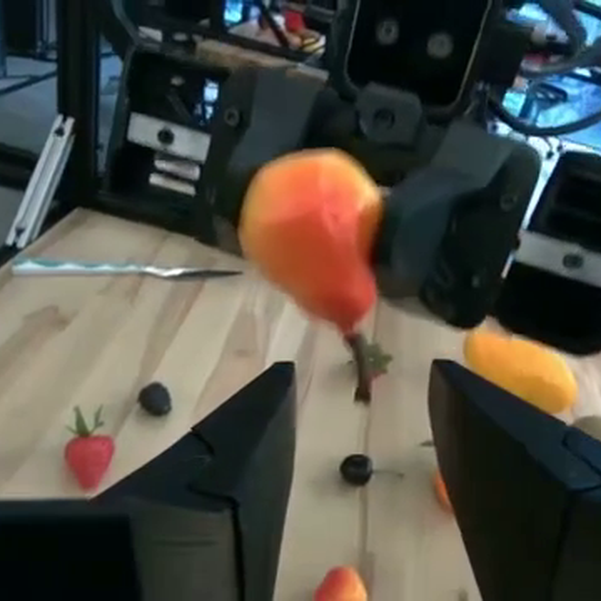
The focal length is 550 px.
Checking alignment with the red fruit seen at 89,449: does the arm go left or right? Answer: That's left.
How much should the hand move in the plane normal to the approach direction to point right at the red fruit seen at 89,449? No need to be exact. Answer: Move 16 cm left and 16 cm down.
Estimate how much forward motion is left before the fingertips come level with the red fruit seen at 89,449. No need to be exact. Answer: About 20 cm.
